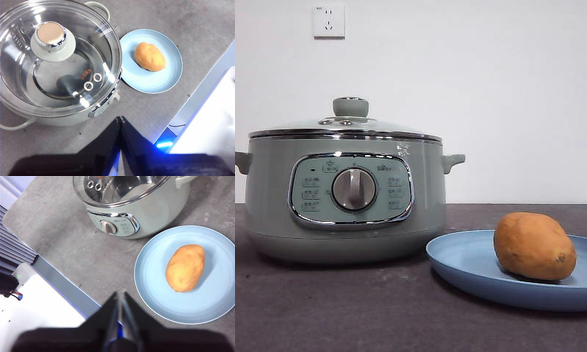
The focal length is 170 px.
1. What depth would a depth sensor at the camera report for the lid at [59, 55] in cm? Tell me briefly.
I'd estimate 27.0 centimetres.
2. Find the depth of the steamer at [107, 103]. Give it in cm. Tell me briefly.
Roughly 33.9 centimetres from the viewpoint.
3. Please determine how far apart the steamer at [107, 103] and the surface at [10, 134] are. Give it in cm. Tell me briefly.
Close to 23.8 centimetres.
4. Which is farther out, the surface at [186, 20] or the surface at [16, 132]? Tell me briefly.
Farther: the surface at [186, 20]
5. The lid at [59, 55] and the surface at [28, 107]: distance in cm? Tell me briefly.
About 10.1 centimetres.
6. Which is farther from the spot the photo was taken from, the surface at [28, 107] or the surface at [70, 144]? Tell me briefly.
The surface at [70, 144], I'd say.
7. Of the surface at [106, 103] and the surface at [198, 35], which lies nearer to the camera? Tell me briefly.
The nearer one is the surface at [106, 103].
